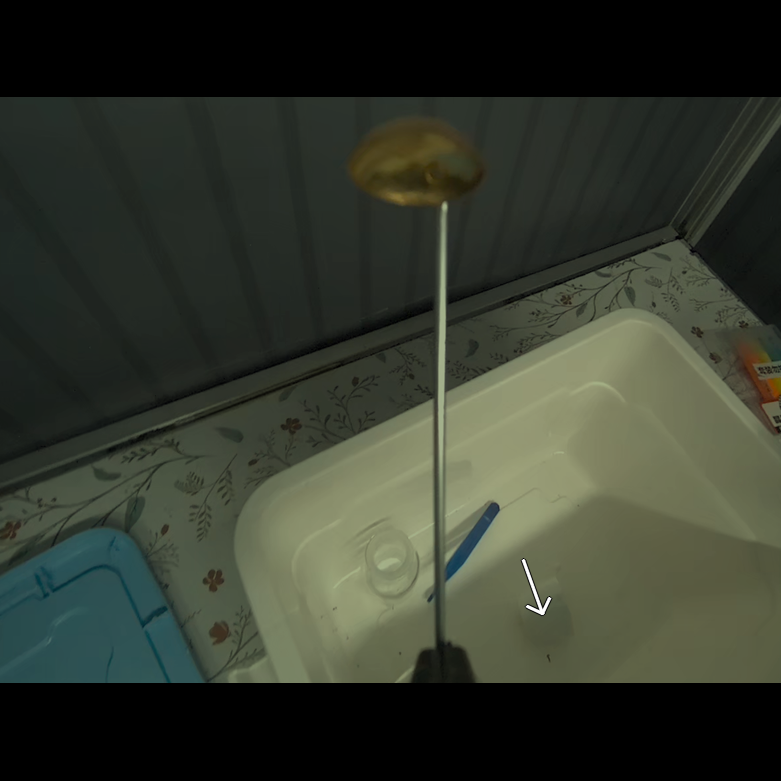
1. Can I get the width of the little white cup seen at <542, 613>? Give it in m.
0.044m
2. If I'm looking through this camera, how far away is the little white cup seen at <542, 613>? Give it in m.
0.394m
